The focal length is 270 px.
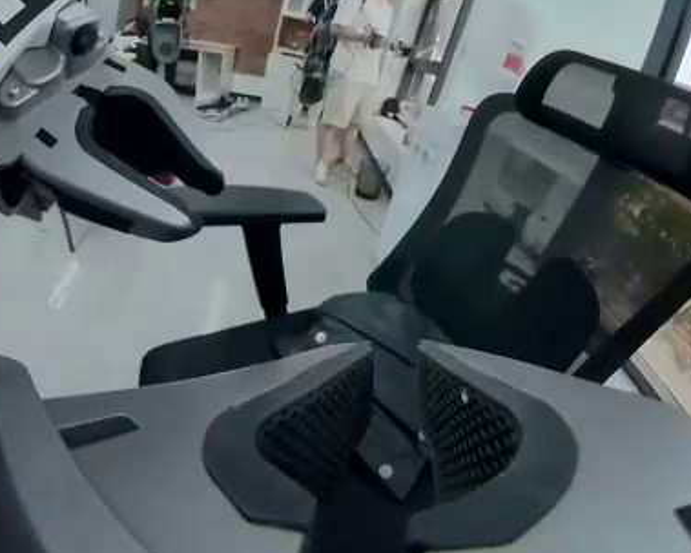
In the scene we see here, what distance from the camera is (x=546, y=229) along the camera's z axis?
1.206ft

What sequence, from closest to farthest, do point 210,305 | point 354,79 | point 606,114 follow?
point 606,114, point 210,305, point 354,79

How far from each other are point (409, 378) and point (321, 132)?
191.1 centimetres

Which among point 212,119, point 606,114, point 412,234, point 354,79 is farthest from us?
point 212,119

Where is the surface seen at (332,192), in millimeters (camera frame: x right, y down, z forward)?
(-100, -588, 1899)

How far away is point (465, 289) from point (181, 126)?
461 mm

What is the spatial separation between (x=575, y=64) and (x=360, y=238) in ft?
4.481

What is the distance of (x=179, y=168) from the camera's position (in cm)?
16.7

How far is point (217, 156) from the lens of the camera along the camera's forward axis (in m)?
1.937

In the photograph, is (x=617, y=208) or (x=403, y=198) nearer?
(x=617, y=208)

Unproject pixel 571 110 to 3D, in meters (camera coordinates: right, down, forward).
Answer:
(0.371, -0.259, 0.304)

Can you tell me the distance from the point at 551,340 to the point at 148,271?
4.530 feet

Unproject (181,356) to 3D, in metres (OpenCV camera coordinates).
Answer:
(-0.258, 0.133, 0.422)

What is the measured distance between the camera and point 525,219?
391 millimetres

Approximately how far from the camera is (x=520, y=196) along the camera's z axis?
1.299 ft

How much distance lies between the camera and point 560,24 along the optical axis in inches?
27.20

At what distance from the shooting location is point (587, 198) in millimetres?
318

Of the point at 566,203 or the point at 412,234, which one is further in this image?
the point at 412,234

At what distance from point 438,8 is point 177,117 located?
3.091 meters

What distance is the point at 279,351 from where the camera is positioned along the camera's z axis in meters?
0.467

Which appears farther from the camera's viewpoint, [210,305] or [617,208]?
[210,305]

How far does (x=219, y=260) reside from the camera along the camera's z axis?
4.145 ft

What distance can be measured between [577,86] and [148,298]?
1441 mm
